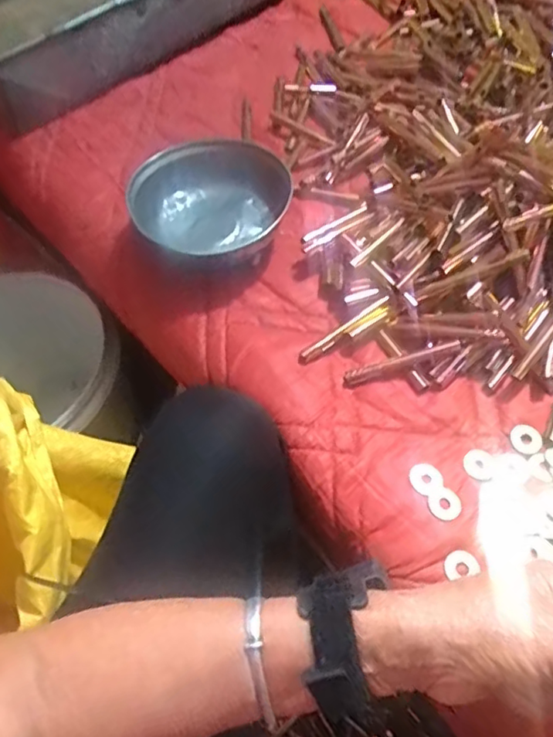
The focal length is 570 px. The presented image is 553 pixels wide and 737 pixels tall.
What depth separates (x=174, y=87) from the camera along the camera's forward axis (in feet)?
2.23

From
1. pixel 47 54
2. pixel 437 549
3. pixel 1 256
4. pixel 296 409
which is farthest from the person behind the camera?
pixel 1 256

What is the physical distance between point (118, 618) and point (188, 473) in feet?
0.35

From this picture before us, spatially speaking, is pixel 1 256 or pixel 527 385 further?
pixel 1 256

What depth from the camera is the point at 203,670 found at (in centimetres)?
28.3

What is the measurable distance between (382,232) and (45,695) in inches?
15.49

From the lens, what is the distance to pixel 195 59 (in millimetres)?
692

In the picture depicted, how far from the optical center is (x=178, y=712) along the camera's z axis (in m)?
0.28

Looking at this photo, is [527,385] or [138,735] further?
[527,385]

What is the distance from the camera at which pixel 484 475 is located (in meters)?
0.40

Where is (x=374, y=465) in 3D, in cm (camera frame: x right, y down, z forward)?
(7.0, 6.9, 40.8)

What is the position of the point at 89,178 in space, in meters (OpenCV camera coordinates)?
(-0.204, -0.206, 0.622)

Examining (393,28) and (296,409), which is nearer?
(296,409)

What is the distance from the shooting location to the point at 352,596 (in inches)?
11.25

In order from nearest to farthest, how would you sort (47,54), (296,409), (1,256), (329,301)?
(296,409) → (329,301) → (47,54) → (1,256)

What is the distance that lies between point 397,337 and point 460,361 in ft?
0.18

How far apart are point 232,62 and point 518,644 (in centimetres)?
67.3

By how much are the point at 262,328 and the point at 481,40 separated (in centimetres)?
45.2

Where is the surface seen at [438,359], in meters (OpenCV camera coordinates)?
(0.125, -0.007, 0.441)

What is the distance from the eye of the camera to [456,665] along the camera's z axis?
0.26 meters

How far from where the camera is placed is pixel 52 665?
0.28 m

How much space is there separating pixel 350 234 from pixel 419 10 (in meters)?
0.39

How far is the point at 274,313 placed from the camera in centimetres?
48.5
